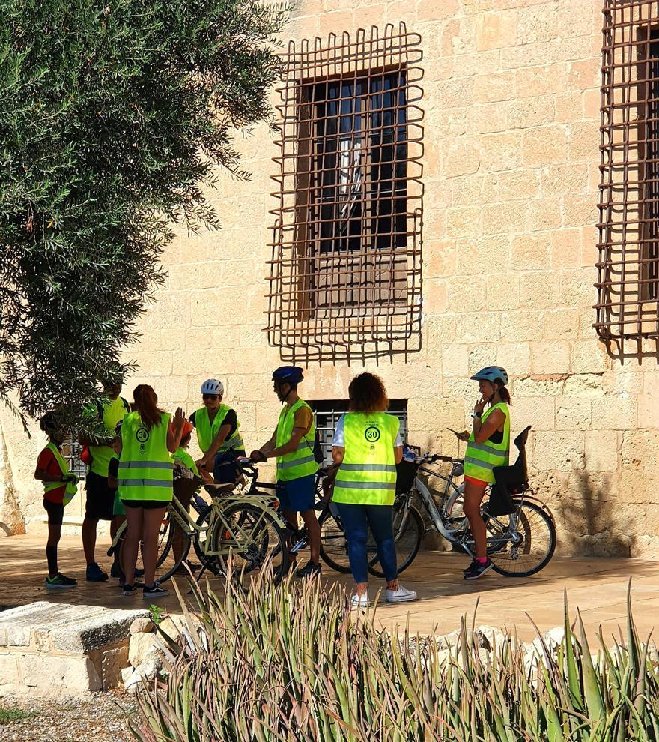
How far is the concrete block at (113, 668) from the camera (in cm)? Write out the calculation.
Edge pixels: (114, 648), (115, 689)
True span ≈ 22.7 cm
Apparent span = √((115 − 114)² + (689 − 648)²) = 41 px
Focal length ≈ 1160 px
Distance = focal length × true span ÷ apparent span = 1160 × 22.7 ÷ 41 = 642.2 cm
